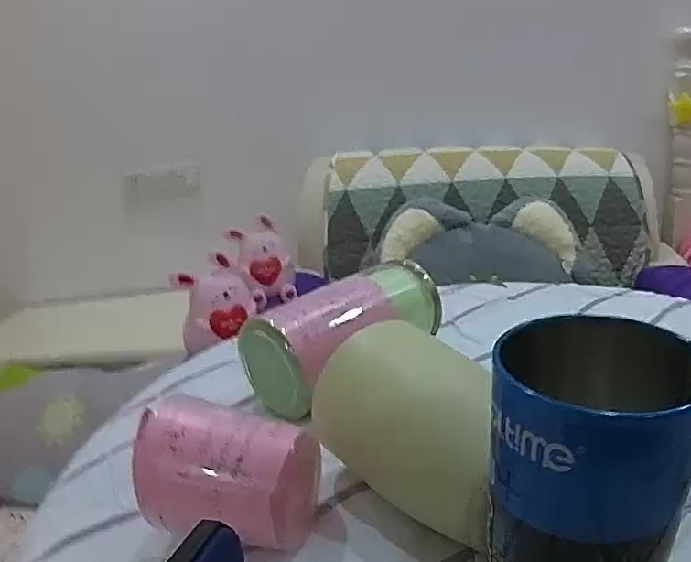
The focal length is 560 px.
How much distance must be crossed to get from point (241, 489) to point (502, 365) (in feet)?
0.410

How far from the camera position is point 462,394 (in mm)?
226

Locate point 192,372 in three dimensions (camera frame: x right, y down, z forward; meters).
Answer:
(-0.120, 0.067, 0.423)

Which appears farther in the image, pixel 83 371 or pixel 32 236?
pixel 32 236

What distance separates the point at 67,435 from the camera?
3.213 feet

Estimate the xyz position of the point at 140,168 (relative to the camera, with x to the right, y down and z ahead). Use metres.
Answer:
(-0.569, -0.314, 1.462)

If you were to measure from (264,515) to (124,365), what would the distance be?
1.073 m

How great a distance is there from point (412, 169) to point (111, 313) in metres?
0.886

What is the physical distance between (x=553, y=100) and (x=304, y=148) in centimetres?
59.3

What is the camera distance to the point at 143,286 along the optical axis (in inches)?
61.73

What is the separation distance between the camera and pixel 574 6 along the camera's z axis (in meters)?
1.109

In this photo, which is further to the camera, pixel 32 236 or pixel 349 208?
pixel 32 236

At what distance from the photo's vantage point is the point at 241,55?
51.63 inches

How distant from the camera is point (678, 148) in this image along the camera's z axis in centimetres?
113.4

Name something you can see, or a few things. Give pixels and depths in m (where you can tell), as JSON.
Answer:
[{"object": "pink roll", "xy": [224, 460], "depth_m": 0.219}, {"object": "pink-and-green can", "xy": [339, 332]}, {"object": "pale green cup", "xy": [403, 428], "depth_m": 0.223}]

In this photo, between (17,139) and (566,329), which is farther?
(17,139)

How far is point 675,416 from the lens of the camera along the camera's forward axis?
11.6 centimetres

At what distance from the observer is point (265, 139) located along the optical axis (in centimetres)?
136.5
